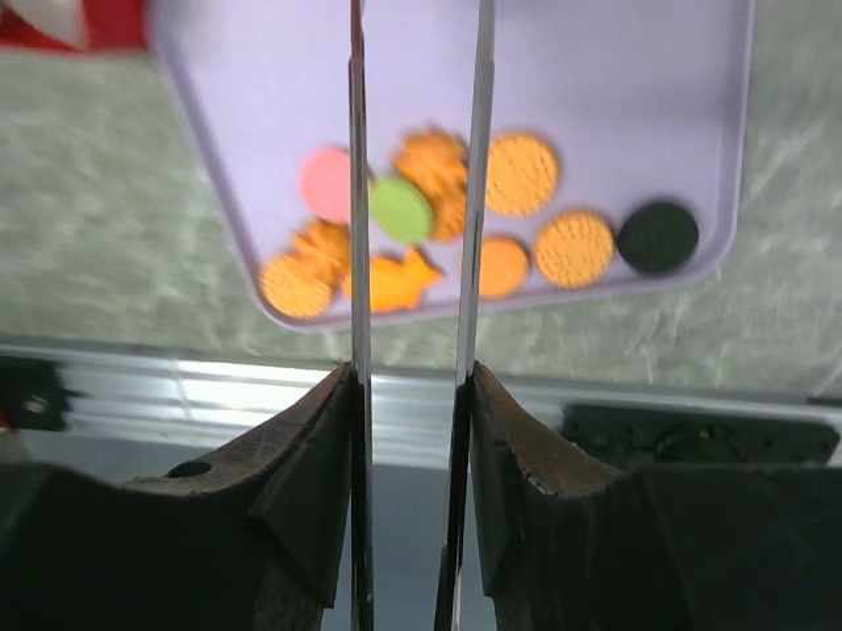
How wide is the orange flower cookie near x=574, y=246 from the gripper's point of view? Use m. Around 0.047 m.
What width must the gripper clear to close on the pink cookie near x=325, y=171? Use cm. Around 3.2 cm.
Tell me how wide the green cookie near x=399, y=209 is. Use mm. Around 44 mm.
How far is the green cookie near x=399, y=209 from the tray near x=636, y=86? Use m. Around 0.147 m.
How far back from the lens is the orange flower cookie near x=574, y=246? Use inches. Around 12.4 in.
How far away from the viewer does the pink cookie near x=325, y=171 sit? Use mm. Around 313 mm.
